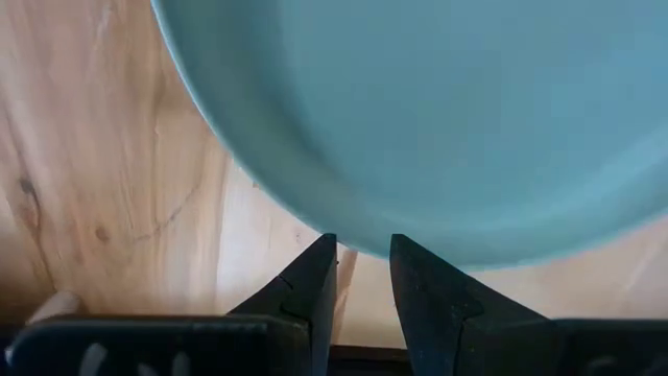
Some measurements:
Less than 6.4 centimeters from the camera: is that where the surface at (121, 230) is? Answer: No
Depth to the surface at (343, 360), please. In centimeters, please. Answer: Around 17.1 centimeters
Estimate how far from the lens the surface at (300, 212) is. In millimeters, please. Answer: Around 117 millimeters
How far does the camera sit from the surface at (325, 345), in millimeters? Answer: Around 82 millimeters
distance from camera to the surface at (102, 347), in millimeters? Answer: Around 36 millimeters
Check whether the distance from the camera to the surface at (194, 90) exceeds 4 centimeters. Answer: Yes
